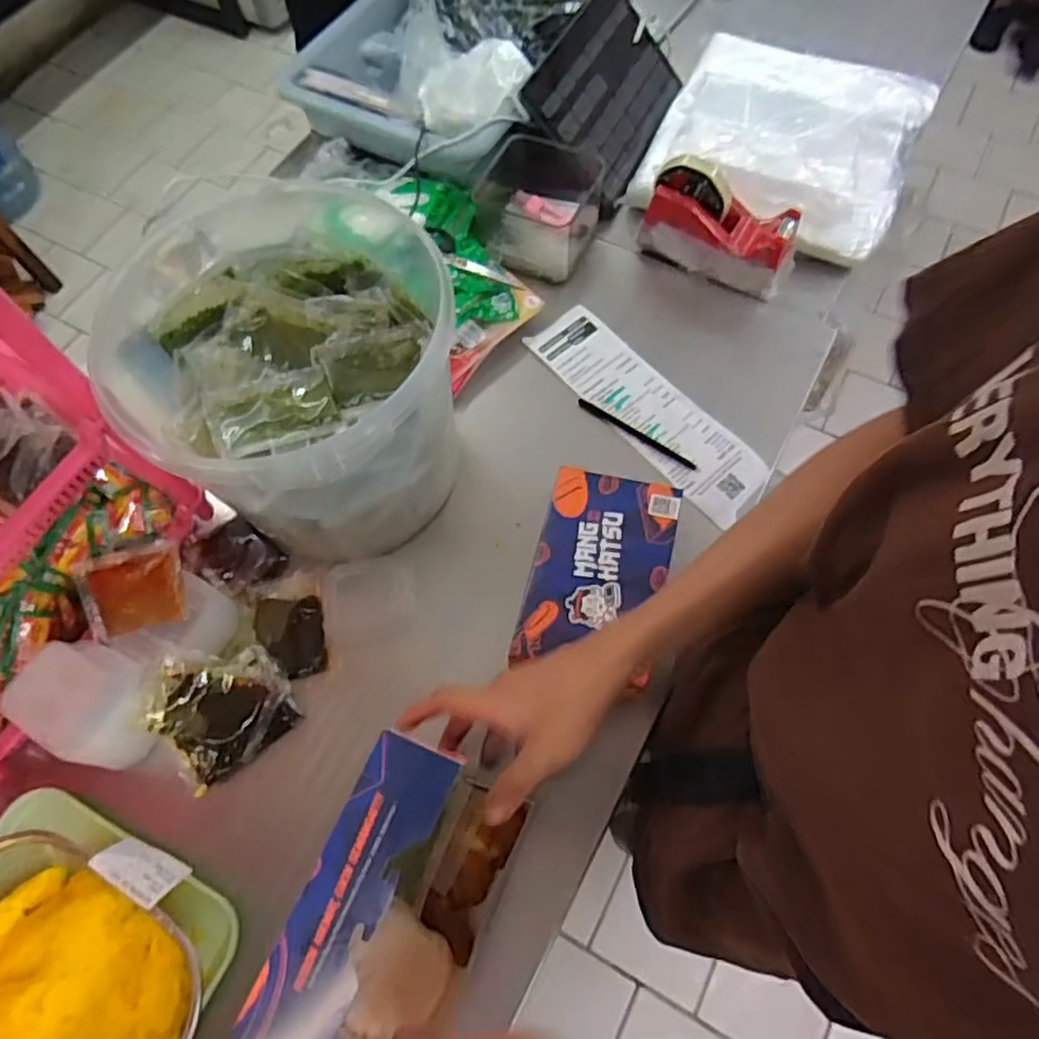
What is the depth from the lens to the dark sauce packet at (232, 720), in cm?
55.9
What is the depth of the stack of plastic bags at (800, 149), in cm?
81.1
